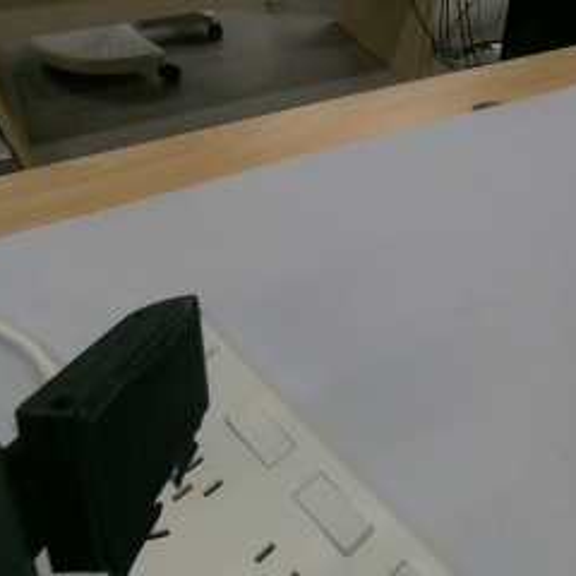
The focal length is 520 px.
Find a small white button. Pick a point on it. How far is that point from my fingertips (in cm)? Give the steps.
Where the fingertips would meet: pixel (412, 322), depth ≈ 11.4 cm
Small white button: pixel (337, 514), depth ≈ 18.9 cm
Forward = object depth - fingertip depth = 18.9 - 11.4 = 7.5 cm
Right of the fingertips ≈ -2.1 cm
Down from the fingertips ≈ 7.5 cm
Distance = √(forward² + right² + down²) = √(7.5² + (-2.1)² + 7.5²) = 10.8 cm
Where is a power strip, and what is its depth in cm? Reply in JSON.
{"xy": [272, 512], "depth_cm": 18.9}
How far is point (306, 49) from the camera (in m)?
1.797
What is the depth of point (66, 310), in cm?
27.5
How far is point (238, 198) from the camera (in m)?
0.344
